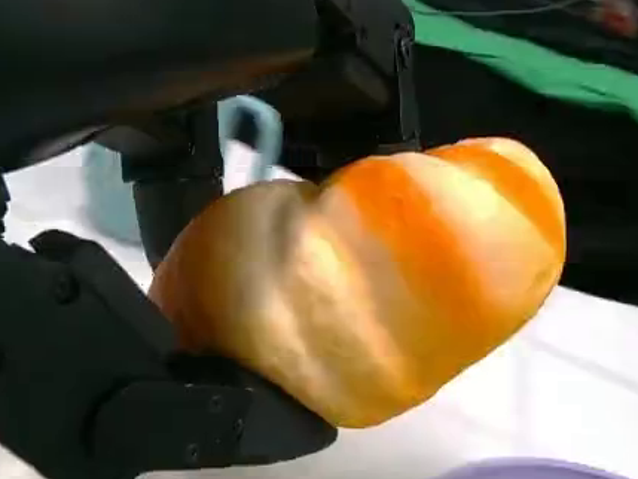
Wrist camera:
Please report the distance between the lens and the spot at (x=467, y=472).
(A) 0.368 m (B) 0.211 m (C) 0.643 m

(B)

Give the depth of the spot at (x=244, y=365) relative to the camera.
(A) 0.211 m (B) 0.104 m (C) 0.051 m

(B)

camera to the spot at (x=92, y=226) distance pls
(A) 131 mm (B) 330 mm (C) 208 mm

(B)

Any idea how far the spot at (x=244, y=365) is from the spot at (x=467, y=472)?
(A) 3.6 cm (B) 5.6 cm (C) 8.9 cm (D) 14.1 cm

(D)

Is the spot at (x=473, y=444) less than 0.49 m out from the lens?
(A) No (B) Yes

(B)

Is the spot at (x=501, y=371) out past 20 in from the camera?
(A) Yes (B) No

(B)

